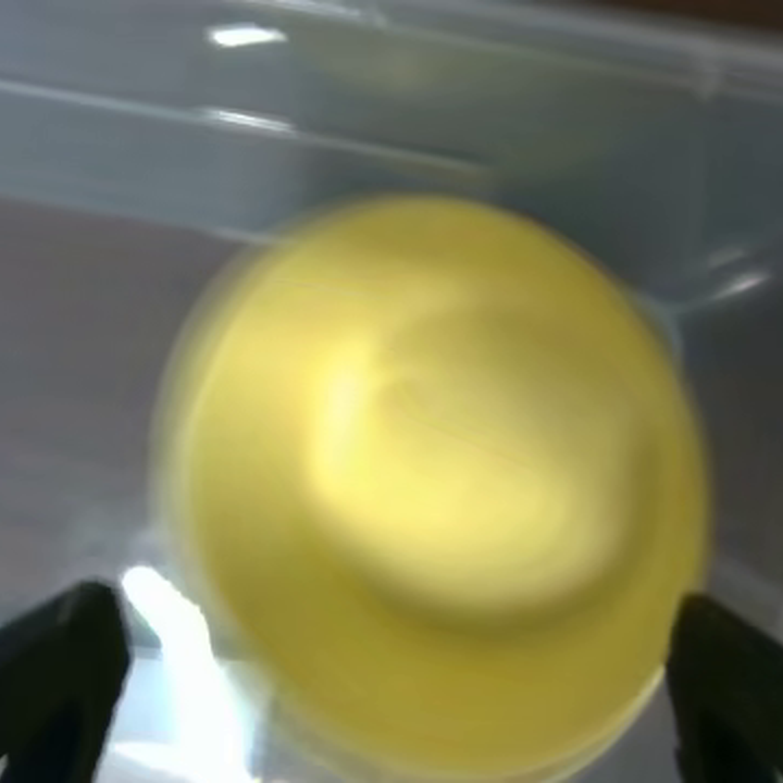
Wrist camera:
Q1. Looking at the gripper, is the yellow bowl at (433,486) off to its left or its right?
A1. Right.

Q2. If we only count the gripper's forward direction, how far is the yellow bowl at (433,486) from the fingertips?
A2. 79 mm.

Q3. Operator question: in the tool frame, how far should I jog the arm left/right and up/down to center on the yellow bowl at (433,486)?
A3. Right: 11 mm and down: 25 mm.

